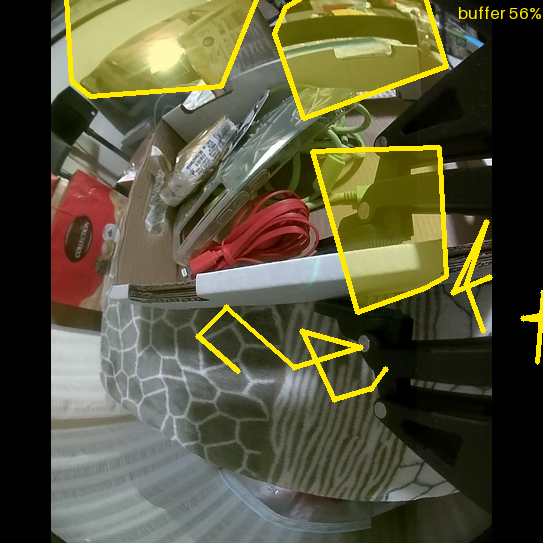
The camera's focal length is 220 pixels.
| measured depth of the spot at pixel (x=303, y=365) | 118 millimeters |
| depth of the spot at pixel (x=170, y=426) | 138 millimeters |
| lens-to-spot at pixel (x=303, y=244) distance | 110 millimeters |
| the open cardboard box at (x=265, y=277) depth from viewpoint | 71 millimeters |
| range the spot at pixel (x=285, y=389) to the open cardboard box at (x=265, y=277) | 84 millimeters |
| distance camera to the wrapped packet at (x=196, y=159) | 127 millimeters |
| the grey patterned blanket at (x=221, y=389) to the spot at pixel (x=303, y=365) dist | 60 millimeters |
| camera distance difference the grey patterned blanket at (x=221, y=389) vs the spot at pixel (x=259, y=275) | 60 millimeters |
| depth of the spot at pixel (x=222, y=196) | 117 millimeters |
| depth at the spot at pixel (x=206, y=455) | 121 millimeters |
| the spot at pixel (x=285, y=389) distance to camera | 117 millimeters |
